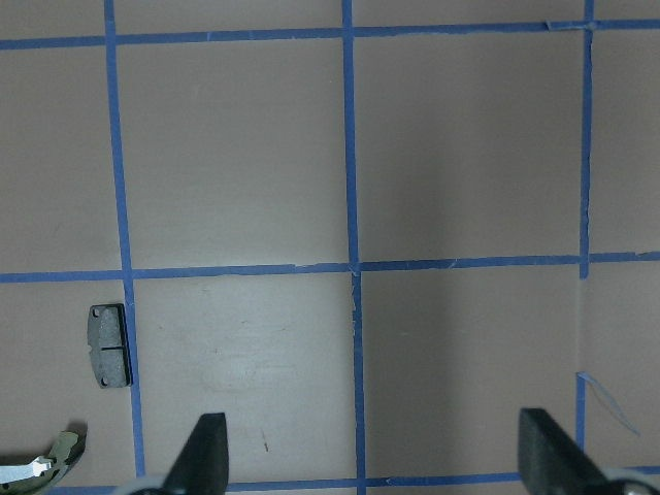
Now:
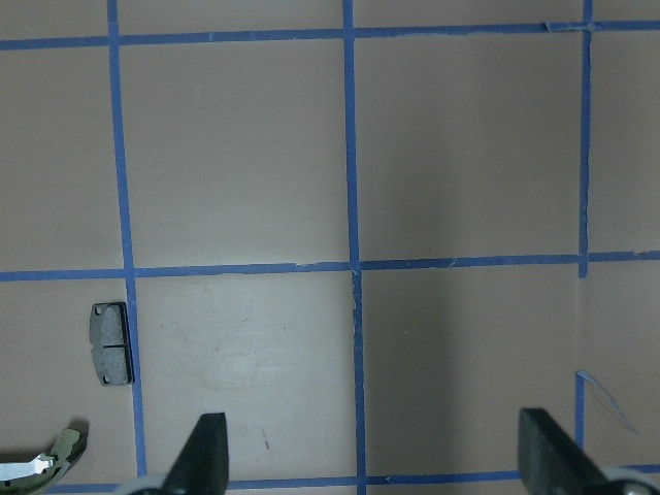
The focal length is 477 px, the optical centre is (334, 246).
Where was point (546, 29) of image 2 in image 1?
[546, 28]
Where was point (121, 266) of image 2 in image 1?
[119, 267]
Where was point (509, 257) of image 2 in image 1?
[510, 258]
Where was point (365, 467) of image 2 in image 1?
[365, 469]
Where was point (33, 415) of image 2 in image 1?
[31, 417]
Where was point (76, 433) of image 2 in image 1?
[75, 436]
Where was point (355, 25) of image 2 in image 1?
[354, 24]
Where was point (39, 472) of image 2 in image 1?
[37, 475]
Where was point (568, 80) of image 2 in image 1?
[569, 80]
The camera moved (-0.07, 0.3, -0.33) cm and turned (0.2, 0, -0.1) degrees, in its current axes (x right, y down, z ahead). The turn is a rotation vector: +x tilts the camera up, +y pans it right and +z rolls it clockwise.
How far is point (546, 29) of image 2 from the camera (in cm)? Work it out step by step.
Same point in image 1: (546, 28)
Lens distortion: small
Corrected for the turn = (546, 28) rotated by (-0.2, 0, 0.1) degrees = (546, 30)
Disparity in y = 30 - 29 = 1 px, too small to triangulate
Depth by eye ≈ 48.8 cm
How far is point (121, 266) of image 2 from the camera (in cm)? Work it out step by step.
Same point in image 1: (119, 267)
Lens distortion: small
Corrected for the turn = (119, 267) rotated by (-0.2, 0, 0.1) degrees = (119, 268)
Disparity in x = 119 - 121 = -2 px, too small to triangulate
Depth by eye ≈ 50.7 cm
